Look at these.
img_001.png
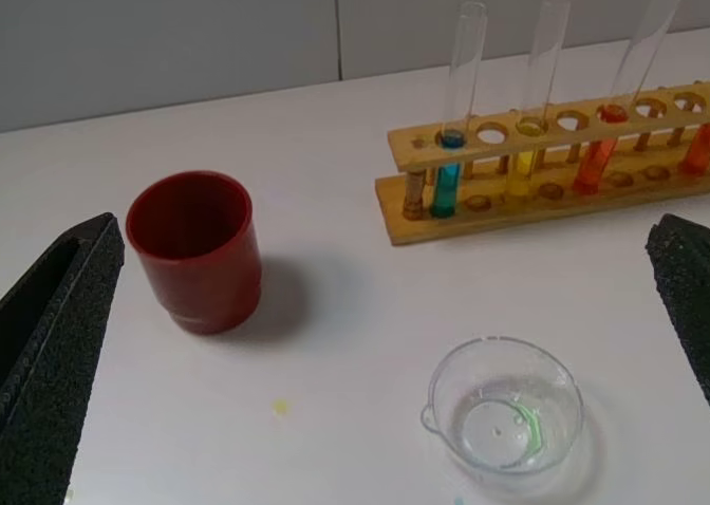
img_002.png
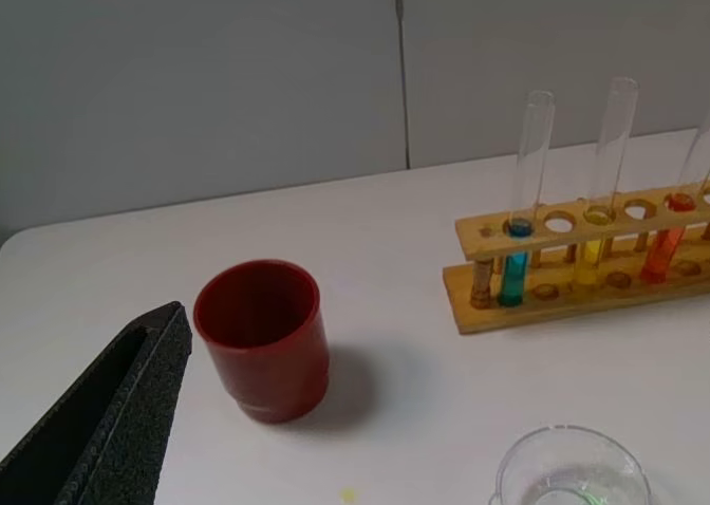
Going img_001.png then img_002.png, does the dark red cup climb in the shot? no
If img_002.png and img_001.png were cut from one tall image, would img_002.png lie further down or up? up
